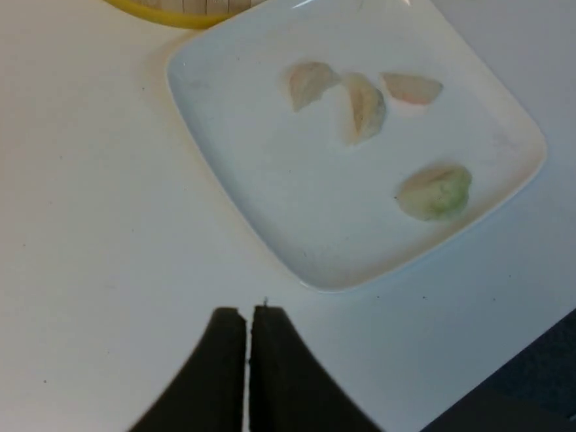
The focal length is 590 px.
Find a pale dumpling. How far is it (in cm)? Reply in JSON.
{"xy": [431, 198], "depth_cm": 42.7}
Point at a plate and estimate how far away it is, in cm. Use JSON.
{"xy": [311, 185], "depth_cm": 44.2}
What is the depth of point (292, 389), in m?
0.08
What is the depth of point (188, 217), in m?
0.43
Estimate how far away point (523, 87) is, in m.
0.49
